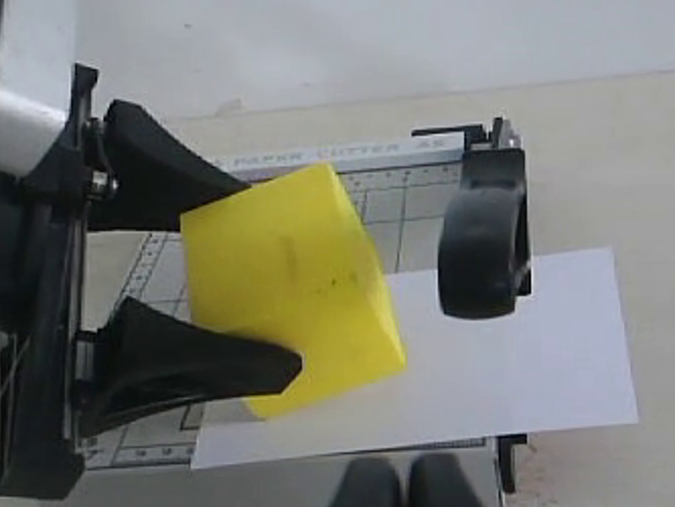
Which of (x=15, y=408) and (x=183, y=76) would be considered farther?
(x=183, y=76)

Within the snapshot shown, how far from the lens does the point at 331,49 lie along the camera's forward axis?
656 mm

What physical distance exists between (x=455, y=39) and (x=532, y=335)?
0.306 metres

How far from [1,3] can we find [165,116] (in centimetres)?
44.6

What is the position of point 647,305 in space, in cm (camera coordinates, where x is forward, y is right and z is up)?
(45.1, 14.3, -2.4)

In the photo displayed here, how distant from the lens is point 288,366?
1.150 ft

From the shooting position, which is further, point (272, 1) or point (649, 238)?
point (272, 1)

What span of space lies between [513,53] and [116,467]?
15.22 inches

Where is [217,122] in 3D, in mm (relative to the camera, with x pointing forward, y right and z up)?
(691, -81, 89)

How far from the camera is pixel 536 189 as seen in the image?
54.7 cm

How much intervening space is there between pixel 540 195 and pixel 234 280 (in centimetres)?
24.3

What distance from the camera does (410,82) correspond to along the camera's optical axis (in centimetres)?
66.2

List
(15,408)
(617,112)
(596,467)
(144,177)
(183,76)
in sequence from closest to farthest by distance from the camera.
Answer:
1. (15,408)
2. (144,177)
3. (596,467)
4. (617,112)
5. (183,76)

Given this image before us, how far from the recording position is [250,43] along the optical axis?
663mm

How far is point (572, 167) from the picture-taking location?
0.559 meters

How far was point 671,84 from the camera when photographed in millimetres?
616

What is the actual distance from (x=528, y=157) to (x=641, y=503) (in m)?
0.261

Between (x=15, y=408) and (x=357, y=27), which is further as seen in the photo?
(x=357, y=27)

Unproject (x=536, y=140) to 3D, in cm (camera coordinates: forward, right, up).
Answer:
(59.0, 11.9, 6.7)

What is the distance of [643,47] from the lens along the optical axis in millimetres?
624

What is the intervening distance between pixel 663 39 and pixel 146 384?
43.8 cm

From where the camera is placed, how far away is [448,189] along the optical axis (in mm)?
492

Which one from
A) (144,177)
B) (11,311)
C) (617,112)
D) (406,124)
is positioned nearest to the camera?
(11,311)
